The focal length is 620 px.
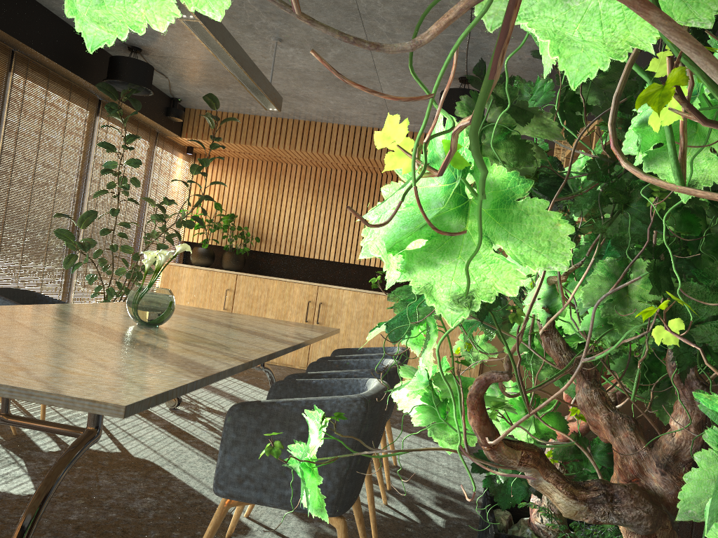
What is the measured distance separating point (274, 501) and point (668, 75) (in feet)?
8.47

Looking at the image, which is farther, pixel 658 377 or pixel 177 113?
pixel 177 113

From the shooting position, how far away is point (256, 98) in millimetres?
5577

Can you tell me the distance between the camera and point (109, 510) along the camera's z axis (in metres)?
3.30

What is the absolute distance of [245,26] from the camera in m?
5.53

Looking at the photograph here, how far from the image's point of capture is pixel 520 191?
0.99 feet

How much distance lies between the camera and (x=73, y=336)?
9.94 ft

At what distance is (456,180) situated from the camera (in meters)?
0.28

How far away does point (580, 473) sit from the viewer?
3.75ft

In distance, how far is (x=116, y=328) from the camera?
357 centimetres

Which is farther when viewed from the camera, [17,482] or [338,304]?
[338,304]

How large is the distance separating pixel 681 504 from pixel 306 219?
9450 mm

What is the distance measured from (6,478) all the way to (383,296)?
5936 millimetres

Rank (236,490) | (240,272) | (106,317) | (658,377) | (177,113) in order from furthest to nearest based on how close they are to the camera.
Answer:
(240,272) → (177,113) → (106,317) → (236,490) → (658,377)

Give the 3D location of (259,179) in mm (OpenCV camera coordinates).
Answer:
(-1575, -1419, 9869)

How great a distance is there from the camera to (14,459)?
385 cm

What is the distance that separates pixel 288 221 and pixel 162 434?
537 centimetres

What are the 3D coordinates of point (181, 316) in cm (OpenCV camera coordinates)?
(-137, 37, 482)

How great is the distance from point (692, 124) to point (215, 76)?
732 cm

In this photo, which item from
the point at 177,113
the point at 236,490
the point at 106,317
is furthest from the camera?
the point at 177,113

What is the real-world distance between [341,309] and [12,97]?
488cm

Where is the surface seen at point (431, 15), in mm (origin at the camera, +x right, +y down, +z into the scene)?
(560, -1956, 4798)

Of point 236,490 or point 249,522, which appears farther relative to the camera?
point 249,522
